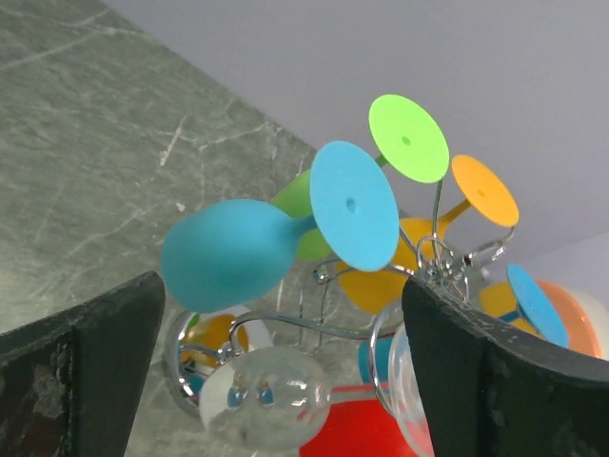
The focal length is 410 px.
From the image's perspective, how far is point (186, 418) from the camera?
448 millimetres

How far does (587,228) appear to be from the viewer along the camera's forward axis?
91.5 cm

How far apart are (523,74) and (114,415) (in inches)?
28.82

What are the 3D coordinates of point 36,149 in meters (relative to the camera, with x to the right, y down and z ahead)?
(-0.307, -0.091, 0.463)

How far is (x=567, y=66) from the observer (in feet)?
2.066

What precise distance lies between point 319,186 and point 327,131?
59.4cm

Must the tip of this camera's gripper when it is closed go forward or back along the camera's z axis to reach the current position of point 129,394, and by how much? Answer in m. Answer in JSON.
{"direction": "back", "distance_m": 0.031}

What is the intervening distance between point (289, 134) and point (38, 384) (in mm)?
728

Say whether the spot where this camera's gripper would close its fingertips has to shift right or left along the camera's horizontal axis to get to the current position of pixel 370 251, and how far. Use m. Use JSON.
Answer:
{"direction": "right", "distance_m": 0.044}

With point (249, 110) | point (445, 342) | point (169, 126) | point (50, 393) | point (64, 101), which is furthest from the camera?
point (249, 110)

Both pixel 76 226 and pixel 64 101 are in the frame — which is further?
pixel 64 101

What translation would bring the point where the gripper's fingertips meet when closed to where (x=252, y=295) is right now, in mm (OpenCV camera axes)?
(-29, 29, 143)

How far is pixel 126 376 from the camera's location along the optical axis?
115 millimetres

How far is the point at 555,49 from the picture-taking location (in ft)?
2.012

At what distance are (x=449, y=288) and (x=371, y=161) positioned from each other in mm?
112

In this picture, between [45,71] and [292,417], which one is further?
[45,71]

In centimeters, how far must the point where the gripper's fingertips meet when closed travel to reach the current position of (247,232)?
12.7

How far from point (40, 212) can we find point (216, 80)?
15.13 inches

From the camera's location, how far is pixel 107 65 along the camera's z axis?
1.880 feet

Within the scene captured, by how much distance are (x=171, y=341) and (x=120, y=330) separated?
1.253ft

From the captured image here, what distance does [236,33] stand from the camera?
64.9 cm

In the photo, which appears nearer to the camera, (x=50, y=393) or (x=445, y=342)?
(x=50, y=393)

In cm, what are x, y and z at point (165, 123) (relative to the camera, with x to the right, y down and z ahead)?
(-20.5, -15.4, 59.8)

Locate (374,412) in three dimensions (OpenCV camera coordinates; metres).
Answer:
(0.050, 0.133, 0.295)

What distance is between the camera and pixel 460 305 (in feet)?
0.365

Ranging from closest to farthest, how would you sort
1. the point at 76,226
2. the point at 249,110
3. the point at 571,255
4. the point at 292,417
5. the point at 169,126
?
the point at 292,417, the point at 76,226, the point at 169,126, the point at 249,110, the point at 571,255

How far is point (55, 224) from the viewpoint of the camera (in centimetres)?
44.3
